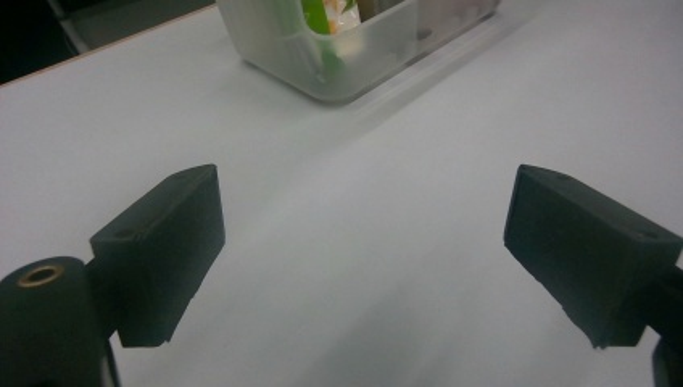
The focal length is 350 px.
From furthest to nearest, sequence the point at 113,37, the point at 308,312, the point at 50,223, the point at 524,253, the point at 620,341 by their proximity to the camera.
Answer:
1. the point at 113,37
2. the point at 50,223
3. the point at 308,312
4. the point at 524,253
5. the point at 620,341

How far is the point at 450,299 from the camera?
0.14 meters

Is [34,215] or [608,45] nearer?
[34,215]

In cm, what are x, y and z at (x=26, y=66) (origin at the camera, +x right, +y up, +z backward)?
(-120.3, 48.5, -132.8)

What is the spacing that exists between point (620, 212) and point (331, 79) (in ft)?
0.58

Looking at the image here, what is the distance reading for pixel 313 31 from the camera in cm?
19.9

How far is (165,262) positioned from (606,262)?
9.0 cm

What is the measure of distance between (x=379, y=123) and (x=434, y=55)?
0.10 metres

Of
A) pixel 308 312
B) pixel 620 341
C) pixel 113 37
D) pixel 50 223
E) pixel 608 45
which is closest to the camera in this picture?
pixel 620 341

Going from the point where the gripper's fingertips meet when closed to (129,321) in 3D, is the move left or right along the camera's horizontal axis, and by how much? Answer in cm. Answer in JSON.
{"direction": "left", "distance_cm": 4.7}

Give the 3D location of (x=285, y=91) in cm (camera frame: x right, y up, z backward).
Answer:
(-4.1, 7.6, -26.0)

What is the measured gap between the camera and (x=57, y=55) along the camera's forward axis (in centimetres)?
134.1

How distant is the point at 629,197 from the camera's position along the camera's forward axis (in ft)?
0.55

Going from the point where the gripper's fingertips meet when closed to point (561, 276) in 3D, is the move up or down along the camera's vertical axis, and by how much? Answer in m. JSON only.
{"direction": "down", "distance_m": 0.024}

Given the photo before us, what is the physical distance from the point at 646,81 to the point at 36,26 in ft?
5.74

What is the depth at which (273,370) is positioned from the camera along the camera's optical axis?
0.420ft

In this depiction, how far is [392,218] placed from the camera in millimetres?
171

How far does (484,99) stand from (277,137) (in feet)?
0.45

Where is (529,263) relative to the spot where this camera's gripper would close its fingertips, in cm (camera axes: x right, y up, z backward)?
(4.5, -2.3, 1.6)

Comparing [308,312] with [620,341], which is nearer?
[620,341]

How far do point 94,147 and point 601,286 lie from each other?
279 mm

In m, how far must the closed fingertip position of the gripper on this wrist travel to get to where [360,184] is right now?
0.08

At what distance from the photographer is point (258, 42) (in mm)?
248

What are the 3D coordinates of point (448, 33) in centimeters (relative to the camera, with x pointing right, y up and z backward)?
(8.5, 12.8, -27.6)

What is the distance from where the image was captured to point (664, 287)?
0.06 m

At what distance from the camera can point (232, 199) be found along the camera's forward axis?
0.620 feet

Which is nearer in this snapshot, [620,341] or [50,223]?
[620,341]
